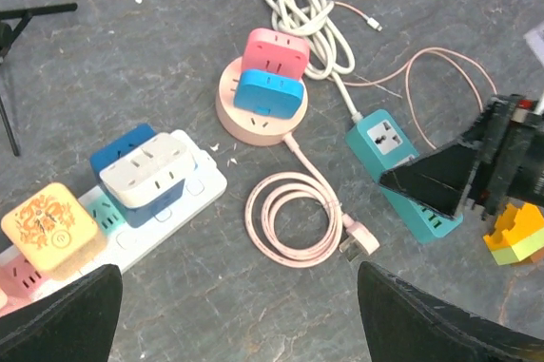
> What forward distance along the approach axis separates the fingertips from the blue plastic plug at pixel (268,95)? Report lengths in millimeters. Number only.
268
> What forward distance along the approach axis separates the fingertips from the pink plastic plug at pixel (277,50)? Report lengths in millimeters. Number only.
308
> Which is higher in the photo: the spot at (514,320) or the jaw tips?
the jaw tips
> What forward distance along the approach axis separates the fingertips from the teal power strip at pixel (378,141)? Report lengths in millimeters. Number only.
284
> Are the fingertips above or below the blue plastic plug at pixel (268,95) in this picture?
below
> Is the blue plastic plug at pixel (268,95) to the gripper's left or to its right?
right
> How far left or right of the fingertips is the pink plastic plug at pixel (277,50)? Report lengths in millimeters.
right 38
